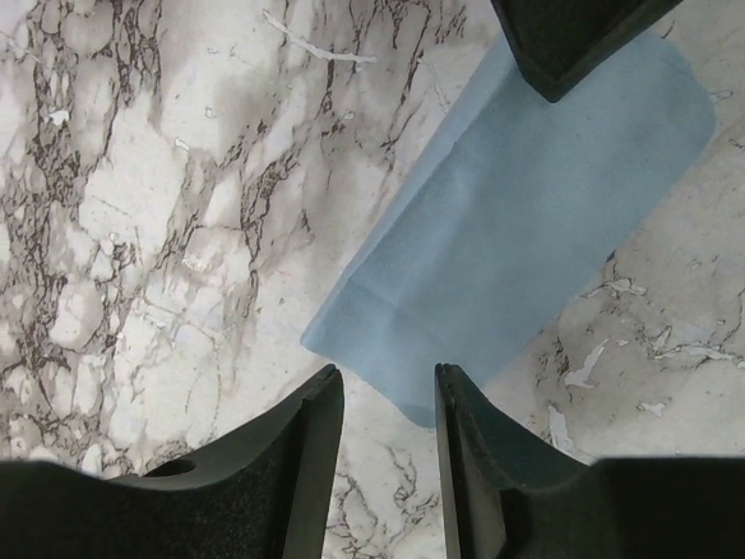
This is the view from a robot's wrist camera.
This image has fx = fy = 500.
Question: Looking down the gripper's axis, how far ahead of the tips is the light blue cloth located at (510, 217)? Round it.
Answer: 2 in

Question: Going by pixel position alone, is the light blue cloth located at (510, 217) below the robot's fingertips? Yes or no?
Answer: no

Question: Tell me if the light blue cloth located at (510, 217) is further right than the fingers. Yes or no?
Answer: yes

